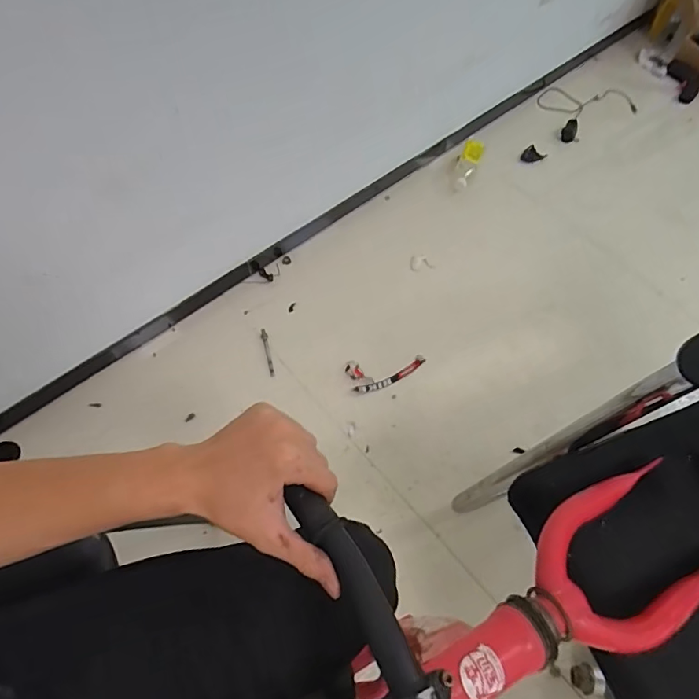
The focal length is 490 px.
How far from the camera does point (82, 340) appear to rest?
35.60 inches

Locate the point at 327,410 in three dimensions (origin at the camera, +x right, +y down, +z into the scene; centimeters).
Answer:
(-4.5, 12.5, 100.0)

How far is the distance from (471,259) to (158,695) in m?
1.040

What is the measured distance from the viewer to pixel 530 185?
1311mm

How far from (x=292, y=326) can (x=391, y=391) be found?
0.262m

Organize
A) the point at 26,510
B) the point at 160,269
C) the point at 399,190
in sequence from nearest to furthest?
1. the point at 26,510
2. the point at 160,269
3. the point at 399,190

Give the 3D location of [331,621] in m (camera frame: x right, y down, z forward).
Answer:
(-0.016, 0.232, 0.419)

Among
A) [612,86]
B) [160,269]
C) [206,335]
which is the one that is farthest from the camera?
[612,86]

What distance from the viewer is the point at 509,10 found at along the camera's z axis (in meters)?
1.134

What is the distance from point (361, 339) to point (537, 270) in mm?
462

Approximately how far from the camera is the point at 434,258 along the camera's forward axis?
1.191m

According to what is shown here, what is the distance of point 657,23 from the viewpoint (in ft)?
5.332

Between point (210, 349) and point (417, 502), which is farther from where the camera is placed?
point (210, 349)

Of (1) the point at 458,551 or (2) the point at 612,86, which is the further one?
(2) the point at 612,86

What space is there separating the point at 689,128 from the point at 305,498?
1.745 metres

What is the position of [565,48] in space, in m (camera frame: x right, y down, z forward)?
(0.617, -0.860, 1.403)

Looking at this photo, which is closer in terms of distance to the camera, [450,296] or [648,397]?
[648,397]

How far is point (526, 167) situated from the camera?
4.377 feet

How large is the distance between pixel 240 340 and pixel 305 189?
1.186 ft

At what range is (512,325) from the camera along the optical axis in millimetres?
1115

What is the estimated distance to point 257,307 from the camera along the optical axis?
1102 mm

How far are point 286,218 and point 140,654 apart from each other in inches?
35.46

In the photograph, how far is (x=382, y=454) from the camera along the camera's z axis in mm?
960
